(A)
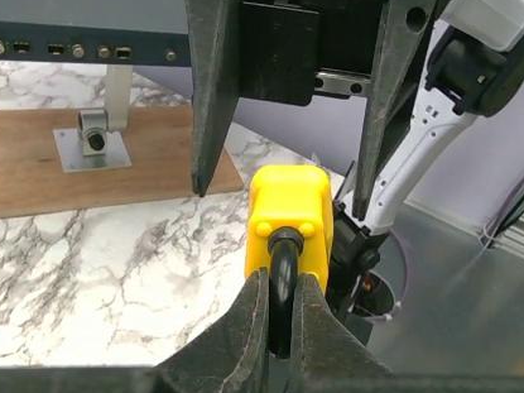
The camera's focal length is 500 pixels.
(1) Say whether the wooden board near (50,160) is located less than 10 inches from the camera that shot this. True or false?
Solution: false
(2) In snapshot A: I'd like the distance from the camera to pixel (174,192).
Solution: 31.4 inches
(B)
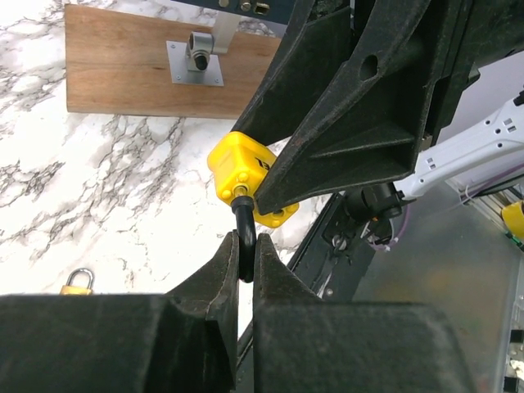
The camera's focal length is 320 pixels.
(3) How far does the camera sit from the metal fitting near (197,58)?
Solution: 22.8 inches
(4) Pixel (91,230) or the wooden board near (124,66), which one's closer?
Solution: pixel (91,230)
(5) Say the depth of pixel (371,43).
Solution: 4.6 inches
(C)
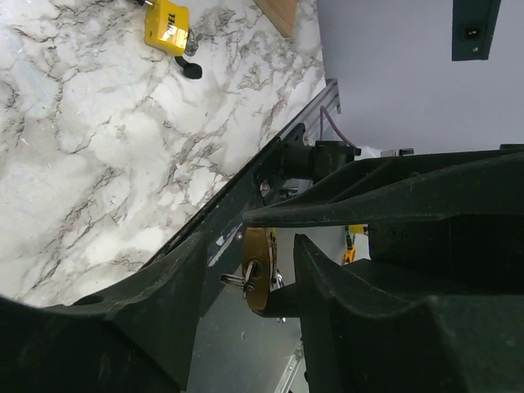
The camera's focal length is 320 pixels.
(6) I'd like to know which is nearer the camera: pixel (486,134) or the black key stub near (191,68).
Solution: the black key stub near (191,68)
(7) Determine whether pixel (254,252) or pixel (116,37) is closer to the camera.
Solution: pixel (254,252)
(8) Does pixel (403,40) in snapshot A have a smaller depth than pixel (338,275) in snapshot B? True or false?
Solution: true
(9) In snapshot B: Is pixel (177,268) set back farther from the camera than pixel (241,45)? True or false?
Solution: false
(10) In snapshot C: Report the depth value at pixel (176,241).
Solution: 16.1 inches
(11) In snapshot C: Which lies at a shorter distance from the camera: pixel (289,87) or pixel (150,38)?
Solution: pixel (150,38)
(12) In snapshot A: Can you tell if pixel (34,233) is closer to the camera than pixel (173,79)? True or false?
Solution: true
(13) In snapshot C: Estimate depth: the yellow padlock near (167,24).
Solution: 12.7 inches
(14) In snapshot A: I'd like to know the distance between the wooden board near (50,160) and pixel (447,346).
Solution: 26.1 inches
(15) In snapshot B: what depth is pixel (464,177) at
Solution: 31.3 inches
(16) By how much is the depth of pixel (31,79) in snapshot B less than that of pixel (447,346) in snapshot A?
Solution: 8.2 inches
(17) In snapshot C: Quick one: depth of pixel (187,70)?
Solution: 14.6 inches
